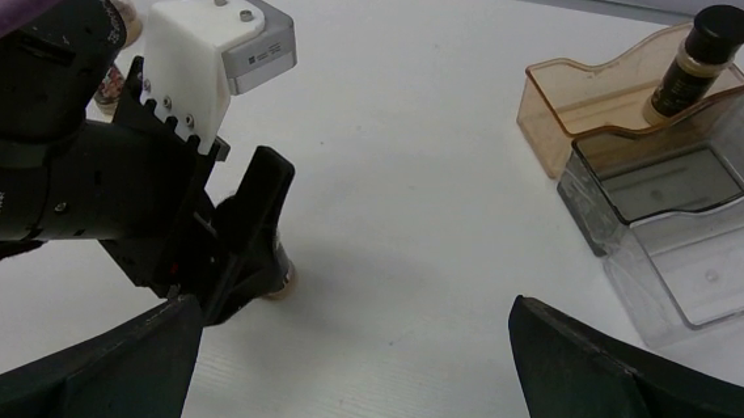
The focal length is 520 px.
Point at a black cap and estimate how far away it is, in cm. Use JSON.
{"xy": [725, 26], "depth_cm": 37.6}
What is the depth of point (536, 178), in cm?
45.3
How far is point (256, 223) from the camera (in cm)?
24.7
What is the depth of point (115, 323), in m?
0.420
